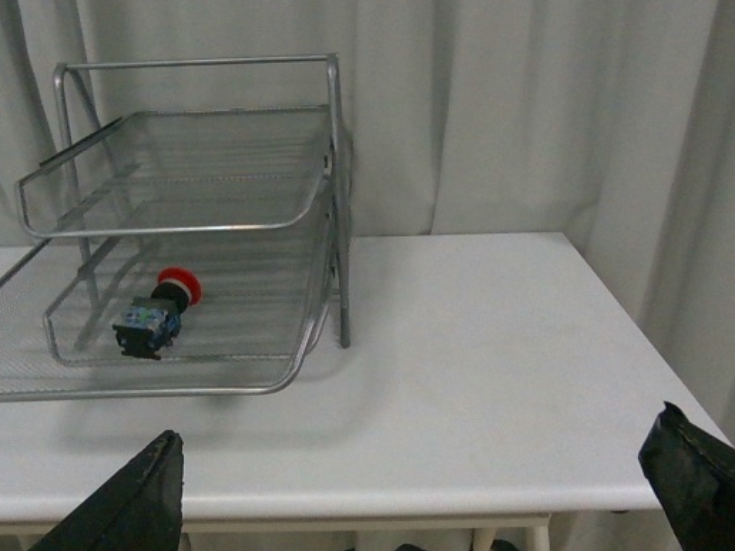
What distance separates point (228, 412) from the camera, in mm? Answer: 490 mm or so.
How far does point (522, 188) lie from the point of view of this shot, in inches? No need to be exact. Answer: 31 in, roughly.
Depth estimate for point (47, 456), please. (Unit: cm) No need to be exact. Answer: It's about 44 cm away.
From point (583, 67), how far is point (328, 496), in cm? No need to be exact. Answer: Approximately 57 cm.
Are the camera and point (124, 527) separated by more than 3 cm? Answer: Yep
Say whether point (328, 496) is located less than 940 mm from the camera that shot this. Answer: Yep
